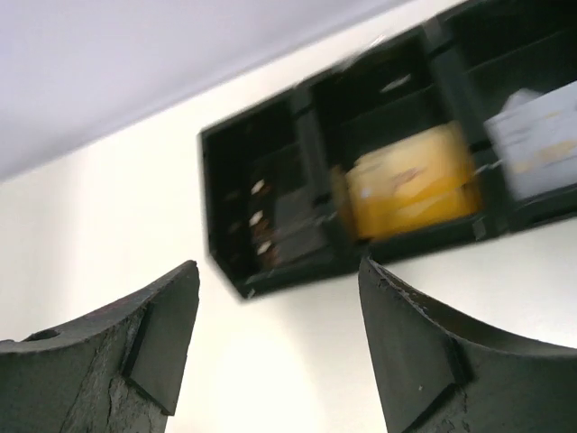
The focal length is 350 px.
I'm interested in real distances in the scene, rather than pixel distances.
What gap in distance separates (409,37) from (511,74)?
105 millimetres

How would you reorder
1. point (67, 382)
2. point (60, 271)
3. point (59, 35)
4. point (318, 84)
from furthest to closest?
point (60, 271) > point (59, 35) > point (318, 84) > point (67, 382)

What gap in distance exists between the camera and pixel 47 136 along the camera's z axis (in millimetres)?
616

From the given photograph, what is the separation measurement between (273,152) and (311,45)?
161 millimetres

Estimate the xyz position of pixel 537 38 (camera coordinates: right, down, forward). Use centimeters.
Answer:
(21.9, -15.9, 30.6)

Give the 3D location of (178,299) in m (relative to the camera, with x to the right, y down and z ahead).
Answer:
(-0.036, 0.026, 0.115)

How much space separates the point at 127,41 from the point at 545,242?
19.99 inches

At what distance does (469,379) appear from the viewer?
6.2 centimetres

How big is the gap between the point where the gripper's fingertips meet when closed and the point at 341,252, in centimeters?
16.0

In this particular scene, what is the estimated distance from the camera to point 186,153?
0.494 meters

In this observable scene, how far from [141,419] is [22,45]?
0.536 meters

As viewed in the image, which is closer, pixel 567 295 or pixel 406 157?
pixel 567 295

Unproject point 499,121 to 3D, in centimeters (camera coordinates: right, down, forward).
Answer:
(18.2, -8.5, 30.2)

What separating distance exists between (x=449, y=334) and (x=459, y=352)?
0.011 meters

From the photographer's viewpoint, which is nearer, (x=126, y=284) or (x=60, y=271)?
(x=126, y=284)

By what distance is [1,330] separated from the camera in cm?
58.5

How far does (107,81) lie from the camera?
0.509 metres

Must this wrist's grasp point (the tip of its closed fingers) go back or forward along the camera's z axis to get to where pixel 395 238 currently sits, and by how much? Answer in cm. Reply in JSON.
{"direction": "forward", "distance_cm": 14.1}

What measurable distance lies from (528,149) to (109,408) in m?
0.330

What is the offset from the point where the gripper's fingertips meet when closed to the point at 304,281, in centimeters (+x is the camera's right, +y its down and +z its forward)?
(1.9, 3.9, 18.7)

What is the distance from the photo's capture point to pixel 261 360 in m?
0.359

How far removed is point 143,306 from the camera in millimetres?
93

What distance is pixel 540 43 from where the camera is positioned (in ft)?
1.010

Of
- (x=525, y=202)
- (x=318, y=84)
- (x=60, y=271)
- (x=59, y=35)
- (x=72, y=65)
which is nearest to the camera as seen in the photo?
(x=525, y=202)

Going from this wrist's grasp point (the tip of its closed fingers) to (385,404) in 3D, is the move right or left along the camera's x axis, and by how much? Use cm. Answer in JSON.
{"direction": "right", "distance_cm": 3.5}

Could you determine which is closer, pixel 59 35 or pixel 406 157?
pixel 406 157

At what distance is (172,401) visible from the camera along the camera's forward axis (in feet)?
0.366
